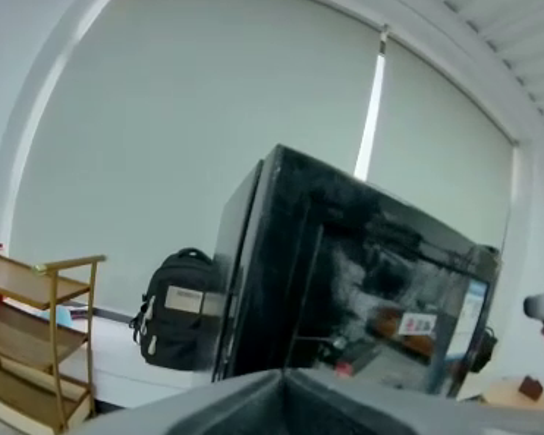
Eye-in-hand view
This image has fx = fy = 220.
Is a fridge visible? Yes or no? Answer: Yes.
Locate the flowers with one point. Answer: Not in view.
